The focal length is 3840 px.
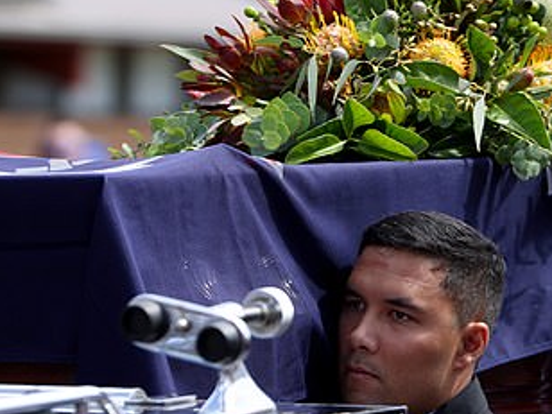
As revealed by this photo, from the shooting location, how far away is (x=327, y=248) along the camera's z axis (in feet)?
24.8

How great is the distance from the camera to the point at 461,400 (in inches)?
298

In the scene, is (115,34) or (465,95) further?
(115,34)

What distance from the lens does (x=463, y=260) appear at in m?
7.42

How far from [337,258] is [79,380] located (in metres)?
0.90

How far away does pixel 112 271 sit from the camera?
6741 millimetres

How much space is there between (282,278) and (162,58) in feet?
115

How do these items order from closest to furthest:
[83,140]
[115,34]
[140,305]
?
[140,305] → [83,140] → [115,34]

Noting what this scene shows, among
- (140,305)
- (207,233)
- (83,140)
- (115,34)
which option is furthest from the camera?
(115,34)

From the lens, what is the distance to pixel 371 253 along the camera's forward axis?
7.47m

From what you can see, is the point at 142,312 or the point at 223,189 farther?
the point at 223,189

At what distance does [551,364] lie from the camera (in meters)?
8.66

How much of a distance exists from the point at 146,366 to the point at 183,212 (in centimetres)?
47

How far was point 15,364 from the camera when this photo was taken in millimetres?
7153

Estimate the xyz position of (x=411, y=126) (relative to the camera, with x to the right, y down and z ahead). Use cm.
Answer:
(29, -17, 819)

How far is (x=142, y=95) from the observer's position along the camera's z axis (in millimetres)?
42628

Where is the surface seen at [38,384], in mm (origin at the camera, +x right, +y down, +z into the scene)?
(-440, 329, 7136)

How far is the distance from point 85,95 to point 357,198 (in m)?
34.6

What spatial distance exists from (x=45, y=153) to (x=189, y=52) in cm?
1595

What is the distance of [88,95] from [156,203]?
35.4 metres

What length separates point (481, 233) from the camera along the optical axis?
7.93m

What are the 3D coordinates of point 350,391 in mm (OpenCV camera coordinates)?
(143, 356, 7420)

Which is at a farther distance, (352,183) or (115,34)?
(115,34)
